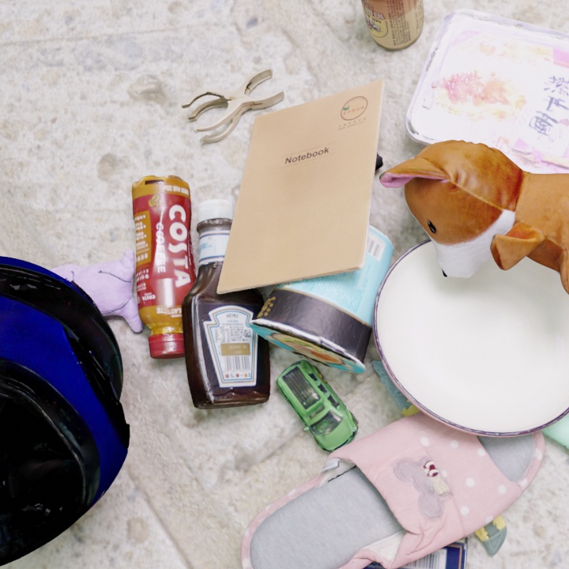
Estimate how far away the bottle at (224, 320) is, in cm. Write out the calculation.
Endpoints: (211, 199), (230, 407)
Real size ≈ 19.7 cm
Apparent size = √((230 − 211)² + (407 − 199)²) = 209 px
Focal length ≈ 730 px
Distance = focal length × real size / apparent size = 730 × 19.7 / 209 = 68.8 cm
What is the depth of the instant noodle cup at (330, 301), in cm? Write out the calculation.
Endpoints: (371, 226), (337, 369)
Real size ≈ 13.3 cm
Apparent size = √((371 − 337)² + (369 − 226)²) = 147 px
Distance = focal length × real size / apparent size = 730 × 13.3 / 147 = 66.0 cm
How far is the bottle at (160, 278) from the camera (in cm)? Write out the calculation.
Endpoints: (161, 176), (167, 358)
Real size ≈ 17.7 cm
Apparent size = √((167 − 161)² + (358 − 176)²) = 182 px
Distance = focal length × real size / apparent size = 730 × 17.7 / 182 = 71.0 cm
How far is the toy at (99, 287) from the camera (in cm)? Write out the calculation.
Endpoints: (50, 270), (134, 270)
Real size ≈ 8.5 cm
Apparent size = 134 − 50 = 84 px
Distance = focal length × real size / apparent size = 730 × 8.5 / 84 = 73.9 cm
